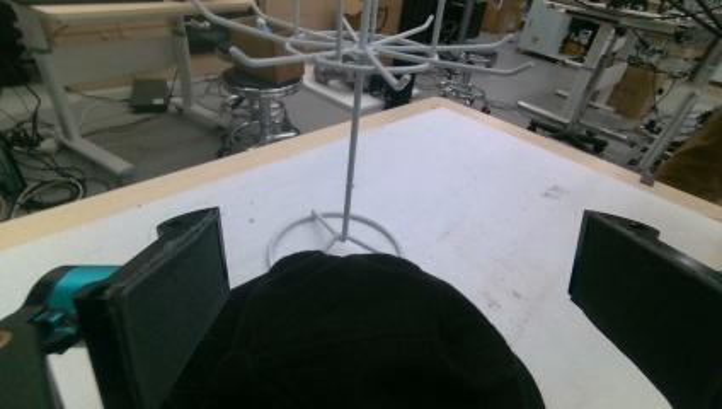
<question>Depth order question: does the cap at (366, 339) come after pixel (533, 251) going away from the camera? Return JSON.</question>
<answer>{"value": false}</answer>
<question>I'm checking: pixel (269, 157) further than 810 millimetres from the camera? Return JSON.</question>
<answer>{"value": false}</answer>
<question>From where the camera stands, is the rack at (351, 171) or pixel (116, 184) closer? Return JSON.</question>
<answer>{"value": "rack at (351, 171)"}</answer>
